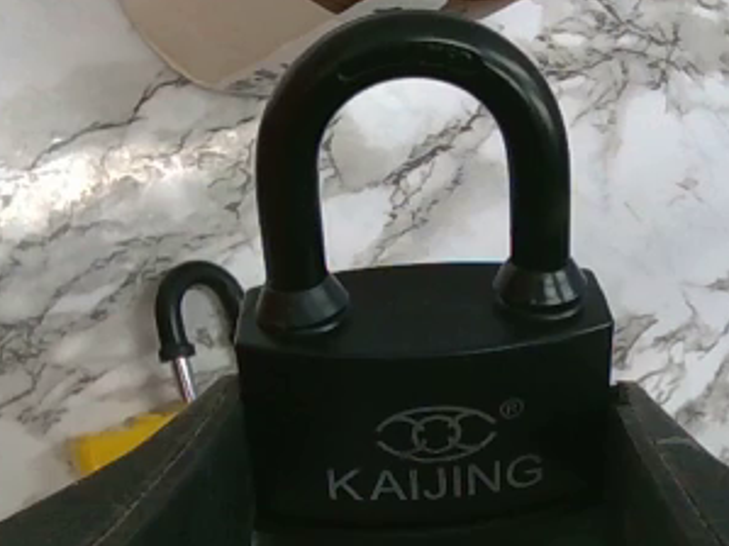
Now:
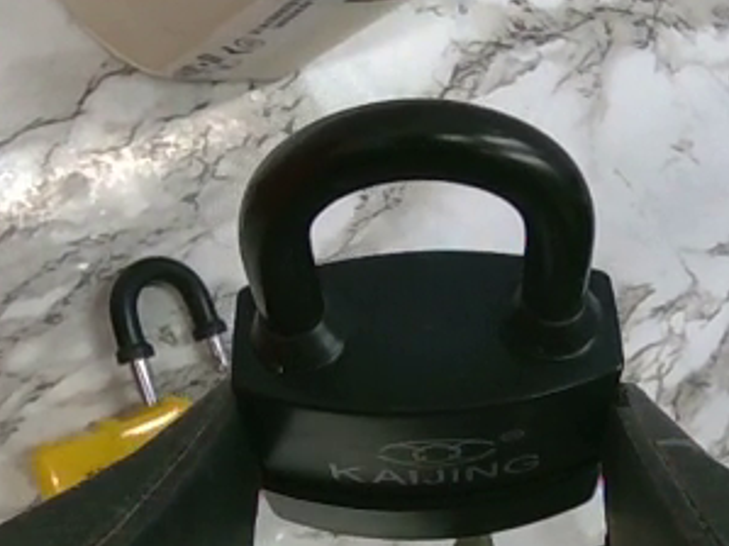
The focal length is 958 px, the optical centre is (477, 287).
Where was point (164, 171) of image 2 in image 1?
[210, 180]
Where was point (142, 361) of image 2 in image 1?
[184, 360]
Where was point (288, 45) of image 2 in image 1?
hidden
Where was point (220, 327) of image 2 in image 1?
hidden
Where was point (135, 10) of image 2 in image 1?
[202, 25]
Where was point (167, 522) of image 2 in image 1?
on the gripper
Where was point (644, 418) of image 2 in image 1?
on the gripper
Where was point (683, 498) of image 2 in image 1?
on the gripper
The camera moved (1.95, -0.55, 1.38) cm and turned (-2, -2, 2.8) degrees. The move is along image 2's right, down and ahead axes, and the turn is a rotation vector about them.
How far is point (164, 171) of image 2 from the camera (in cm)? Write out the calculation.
Match in image 1: (210, 180)
Lens distortion: small
Corrected for the turn = (210, 180) rotated by (2, 2, -2.8) degrees = (239, 159)
Shift in x = 239 - 164 = 75 px
Pixels from centre = 239 - 477 = -238 px
Depth = (focal length * move right - pixels from centre * move ahead) / shift = (958 * 1.95 - (-238) * 1.38) / 75 = (1868.1 - (-328.44)) / 75 = 2196.54 / 75 = 29.3 cm
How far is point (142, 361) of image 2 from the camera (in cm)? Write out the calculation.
Match in image 1: (184, 360)
Lens distortion: small
Corrected for the turn = (184, 360) rotated by (2, 2, -2.8) degrees = (224, 339)
Shift in x = 224 - 142 = 82 px
Pixels from centre = 224 - 477 = -253 px
Depth = (focal length * move right - pixels from centre * move ahead) / shift = (958 * 1.95 - (-253) * 1.38) / 82 = (1868.1 - (-349.14)) / 82 = 2217.24 / 82 = 27.0 cm
